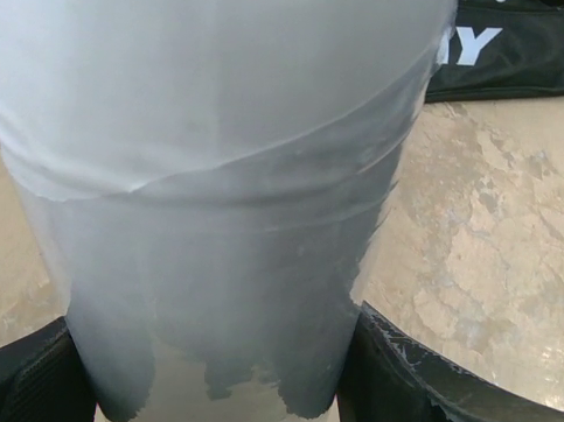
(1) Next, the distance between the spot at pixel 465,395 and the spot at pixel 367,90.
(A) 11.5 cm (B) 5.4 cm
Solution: (B)
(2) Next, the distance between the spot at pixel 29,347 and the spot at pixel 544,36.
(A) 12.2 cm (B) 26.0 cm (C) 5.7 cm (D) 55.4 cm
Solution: (D)
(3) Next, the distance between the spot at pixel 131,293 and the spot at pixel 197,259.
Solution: 1.4 cm
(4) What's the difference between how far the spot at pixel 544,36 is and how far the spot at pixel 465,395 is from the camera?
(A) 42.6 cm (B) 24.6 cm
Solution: (A)
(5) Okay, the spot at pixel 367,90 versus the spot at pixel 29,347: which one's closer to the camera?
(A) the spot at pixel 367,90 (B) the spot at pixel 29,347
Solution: (A)
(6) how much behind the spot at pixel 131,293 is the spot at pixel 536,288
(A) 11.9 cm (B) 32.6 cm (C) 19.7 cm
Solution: (B)
